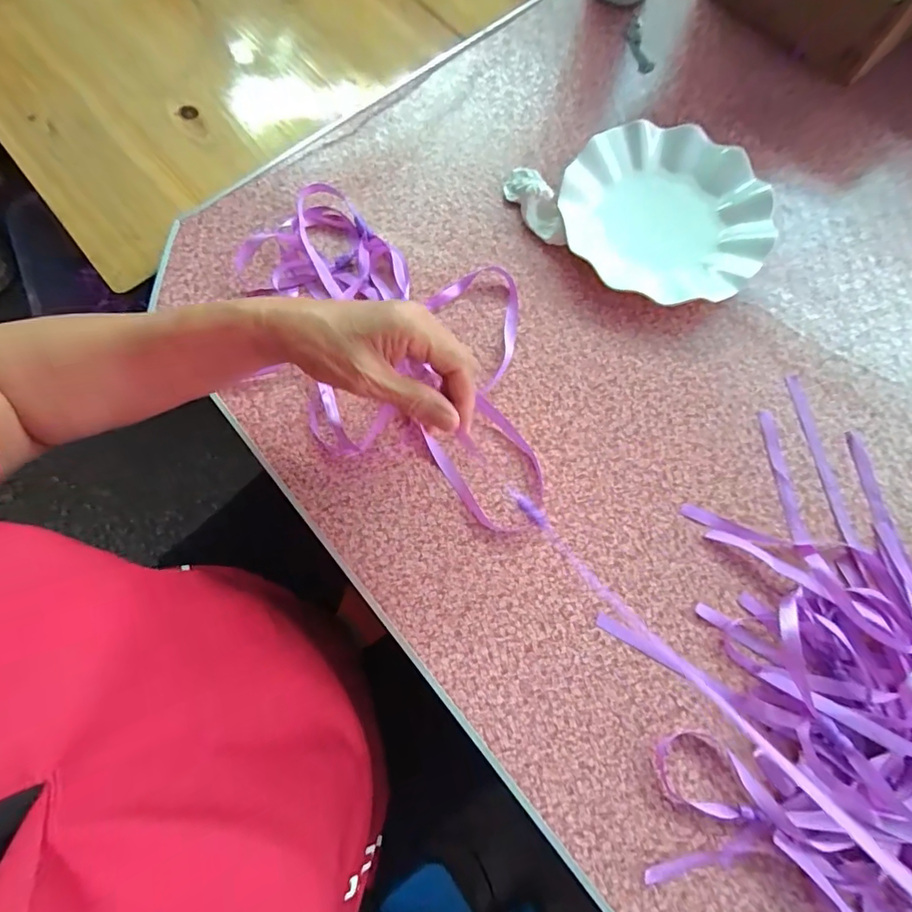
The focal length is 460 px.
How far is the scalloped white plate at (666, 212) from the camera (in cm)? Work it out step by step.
Edges: (557, 204), (774, 204)
Real size ~ 19.7 cm
Apparent size = 774 - 557 = 217 px
Distance = focal length * real size / apparent size = 460 * 19.7 / 217 = 41.8 cm
